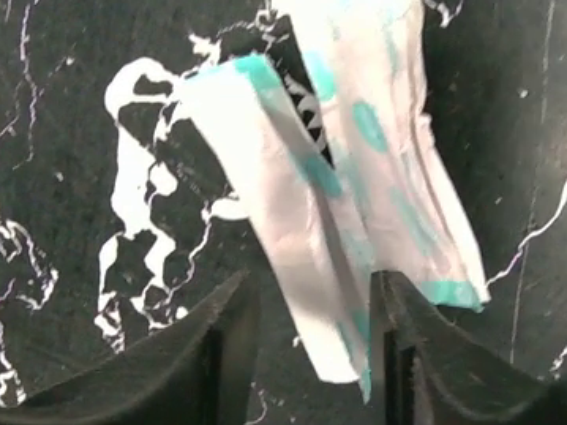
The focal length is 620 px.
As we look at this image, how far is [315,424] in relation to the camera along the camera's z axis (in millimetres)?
190

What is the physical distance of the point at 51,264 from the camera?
7.52 inches

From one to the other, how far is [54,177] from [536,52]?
127 mm

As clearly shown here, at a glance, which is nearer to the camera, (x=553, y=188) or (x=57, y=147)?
(x=553, y=188)

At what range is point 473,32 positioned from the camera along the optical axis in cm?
12.2

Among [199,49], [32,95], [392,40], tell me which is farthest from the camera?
[32,95]

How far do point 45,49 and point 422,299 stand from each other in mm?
108

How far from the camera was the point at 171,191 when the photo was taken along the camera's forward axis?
0.165m

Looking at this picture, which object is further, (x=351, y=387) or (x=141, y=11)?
(x=351, y=387)

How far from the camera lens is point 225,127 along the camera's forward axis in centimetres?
13.4

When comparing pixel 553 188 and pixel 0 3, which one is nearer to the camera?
pixel 553 188

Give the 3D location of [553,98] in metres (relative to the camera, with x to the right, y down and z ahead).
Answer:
(0.056, -0.024, 0.123)

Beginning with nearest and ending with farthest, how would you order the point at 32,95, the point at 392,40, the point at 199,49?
the point at 392,40 → the point at 199,49 → the point at 32,95

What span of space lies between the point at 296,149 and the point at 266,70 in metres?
0.018

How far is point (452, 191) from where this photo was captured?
0.448 feet

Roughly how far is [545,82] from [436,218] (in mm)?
37

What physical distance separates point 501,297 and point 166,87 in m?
0.096

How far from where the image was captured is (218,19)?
138 mm

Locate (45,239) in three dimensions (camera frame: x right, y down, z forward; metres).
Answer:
(-0.068, 0.008, 0.187)

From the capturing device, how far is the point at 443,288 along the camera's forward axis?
144 mm

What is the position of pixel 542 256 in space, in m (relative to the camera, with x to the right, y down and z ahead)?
(0.061, 0.010, 0.141)

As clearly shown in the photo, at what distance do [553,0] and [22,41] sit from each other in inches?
4.81

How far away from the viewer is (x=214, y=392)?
0.344 feet
